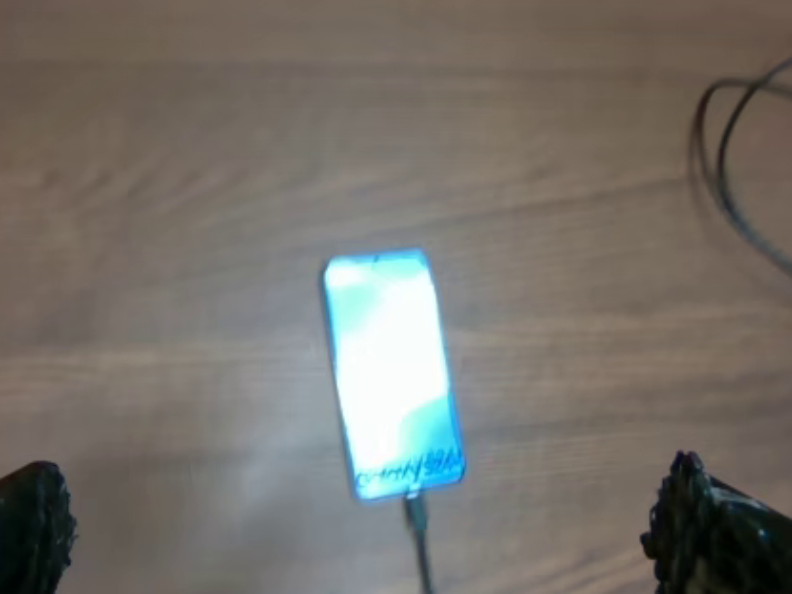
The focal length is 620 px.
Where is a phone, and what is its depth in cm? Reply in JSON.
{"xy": [385, 328], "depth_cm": 42.1}
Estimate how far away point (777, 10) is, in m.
0.60
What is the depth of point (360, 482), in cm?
39.0
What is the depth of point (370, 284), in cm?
42.7
